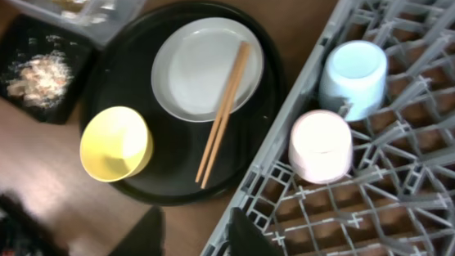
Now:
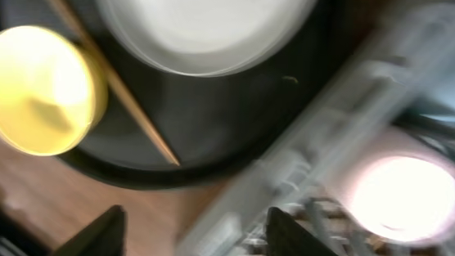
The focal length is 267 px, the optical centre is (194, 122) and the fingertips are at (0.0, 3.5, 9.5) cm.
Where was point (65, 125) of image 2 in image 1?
[124, 169]
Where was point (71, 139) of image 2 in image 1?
[128, 173]
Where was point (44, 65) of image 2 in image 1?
[118, 133]
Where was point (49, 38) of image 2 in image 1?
[126, 112]
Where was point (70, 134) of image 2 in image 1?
[127, 173]
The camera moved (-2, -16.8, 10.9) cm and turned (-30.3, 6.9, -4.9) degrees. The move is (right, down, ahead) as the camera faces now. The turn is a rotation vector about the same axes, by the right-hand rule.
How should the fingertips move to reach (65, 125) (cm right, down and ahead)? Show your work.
Same point in image 1: (124, 169)
Lens distortion: small
With the camera's turn undone = (124, 169) rotated by (30.3, -6.9, 4.9) degrees = (85, 13)
Disparity in y = 13 - 125 = -112 px
Pixels from centre = 13 - 122 = -109 px
Depth = (focal length * move down - pixels from centre * move ahead) / disparity = (267 * (-16.8) - (-109) * 10.9) / (-112) = (-4485.6 - (-1188.1)) / (-112) = -3297.5 / (-112) = 29.4 cm
Right of the camera ~ -14.4 cm
Down from the camera ~ 0.3 cm
From the fingertips = (right, down, depth) - fingertips = (-14.4, 0.3, 29.4) - (0.0, 3.5, 9.5) = (-14.4, -3.2, 19.9) cm
Is that point where the fingertips would close? no
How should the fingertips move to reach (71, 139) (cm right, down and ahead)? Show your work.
Same point in image 1: (128, 173)
Lens distortion: small
With the camera's turn undone = (128, 173) rotated by (30.3, -6.9, 4.9) degrees = (90, 18)
Disparity in y = 18 - 139 = -121 px
Pixels from centre = 18 - 122 = -104 px
Depth = (focal length * move down - pixels from centre * move ahead) / disparity = (267 * (-16.8) - (-104) * 10.9) / (-121) = (-4485.6 - (-1133.6)) / (-121) = -3352 / (-121) = 27.7 cm
Right of the camera = (x - centre x) * depth / focal length = (71 - 194) * 27.7 / 267 = -12.8 cm
Down from the camera = (y - centre y) * depth / focal length = (139 - 122) * 27.7 / 267 = 1.8 cm
From the fingertips = (right, down, depth) - fingertips = (-12.8, 1.8, 27.7) - (0.0, 3.5, 9.5) = (-12.8, -1.7, 18.2) cm
Is that point where the fingertips would close? no
